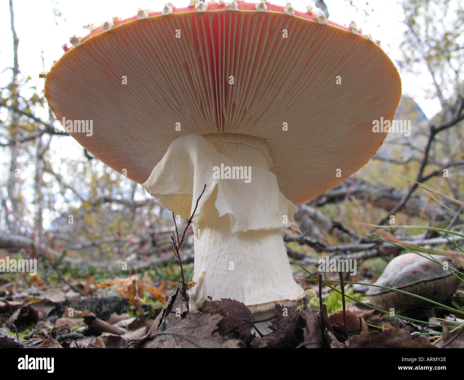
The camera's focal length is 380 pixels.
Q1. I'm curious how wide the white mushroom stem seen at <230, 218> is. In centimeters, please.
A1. about 5.9 cm

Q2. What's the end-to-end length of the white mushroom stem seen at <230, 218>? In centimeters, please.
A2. about 11.8 cm

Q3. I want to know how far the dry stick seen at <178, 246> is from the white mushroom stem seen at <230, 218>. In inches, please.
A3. about 1.3 in

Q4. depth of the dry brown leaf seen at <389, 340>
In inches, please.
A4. about 6.6 in

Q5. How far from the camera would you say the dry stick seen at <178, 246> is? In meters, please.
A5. about 0.222 m

